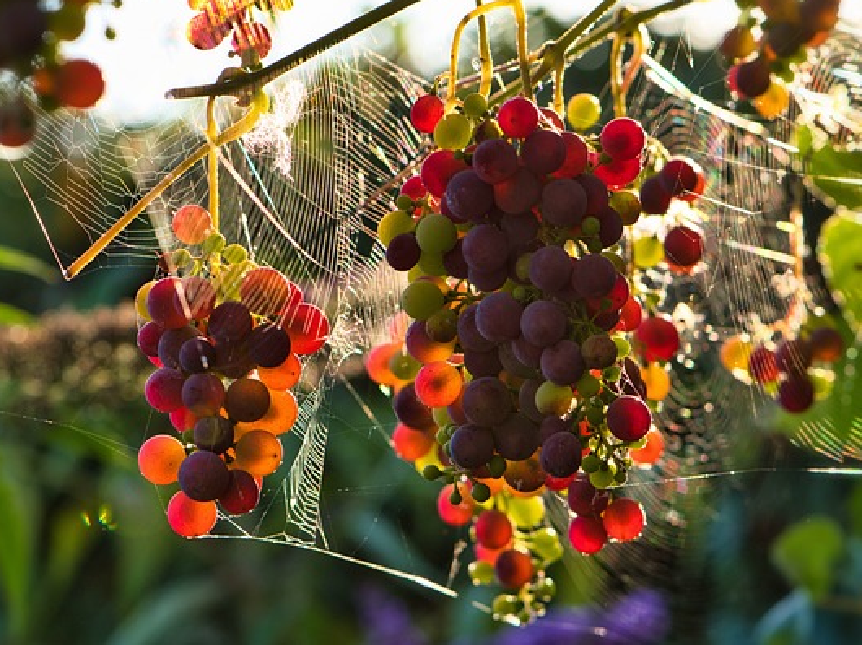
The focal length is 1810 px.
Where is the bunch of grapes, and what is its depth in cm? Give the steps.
Location: (522, 328)
Opposite edges: (513, 99), (537, 611)
Apparent span = √((537 − 513)² + (611 − 99)²) = 513 px
True span ≈ 15.1 cm
Depth = focal length × true span / apparent span = 1810 × 15.1 / 513 = 53.3 cm
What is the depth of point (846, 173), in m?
0.651
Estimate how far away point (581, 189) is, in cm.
52.3
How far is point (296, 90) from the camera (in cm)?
55.8
